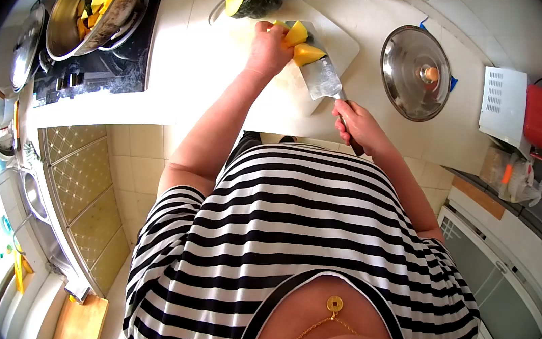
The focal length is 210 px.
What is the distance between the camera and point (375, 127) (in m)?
0.327

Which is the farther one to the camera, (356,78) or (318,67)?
(356,78)

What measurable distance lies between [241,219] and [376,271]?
0.136 metres

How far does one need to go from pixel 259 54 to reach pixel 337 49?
27.0 cm

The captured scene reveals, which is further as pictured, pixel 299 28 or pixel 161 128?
pixel 161 128

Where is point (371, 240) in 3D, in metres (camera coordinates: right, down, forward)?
(0.097, 0.068, 0.174)

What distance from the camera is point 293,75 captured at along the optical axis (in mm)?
480

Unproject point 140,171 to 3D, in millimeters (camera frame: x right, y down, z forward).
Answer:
(-969, 5, 1317)

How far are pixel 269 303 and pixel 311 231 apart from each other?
77 millimetres

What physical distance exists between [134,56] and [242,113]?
41.2 centimetres

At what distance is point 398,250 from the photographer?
6.39 inches

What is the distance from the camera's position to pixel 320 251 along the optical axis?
17.7 centimetres

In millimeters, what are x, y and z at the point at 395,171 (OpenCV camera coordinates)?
(218, 1, 318)

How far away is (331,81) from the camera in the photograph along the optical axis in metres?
0.366

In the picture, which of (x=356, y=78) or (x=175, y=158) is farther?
(x=356, y=78)

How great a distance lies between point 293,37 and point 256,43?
0.262 feet

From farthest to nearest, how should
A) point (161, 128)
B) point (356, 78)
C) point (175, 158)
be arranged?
point (161, 128), point (356, 78), point (175, 158)

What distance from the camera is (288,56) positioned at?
0.331m

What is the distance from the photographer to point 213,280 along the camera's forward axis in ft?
0.473

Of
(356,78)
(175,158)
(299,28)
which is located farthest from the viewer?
(356,78)

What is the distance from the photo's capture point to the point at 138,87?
1.491ft

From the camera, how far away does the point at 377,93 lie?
51.6cm

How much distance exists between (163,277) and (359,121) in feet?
1.191
